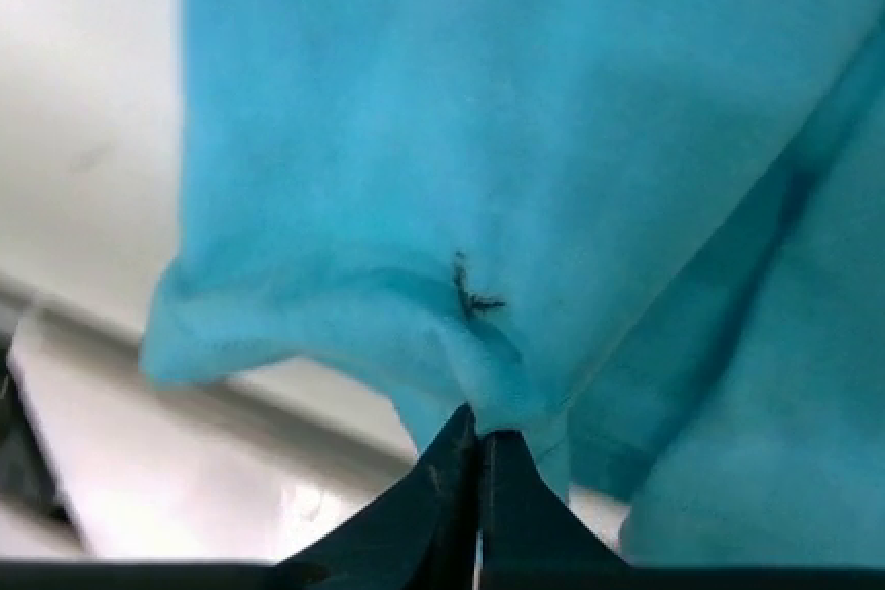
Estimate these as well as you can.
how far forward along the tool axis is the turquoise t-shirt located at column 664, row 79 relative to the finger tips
1.8 cm from the fingertips.

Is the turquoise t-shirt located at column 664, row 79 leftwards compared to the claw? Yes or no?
No

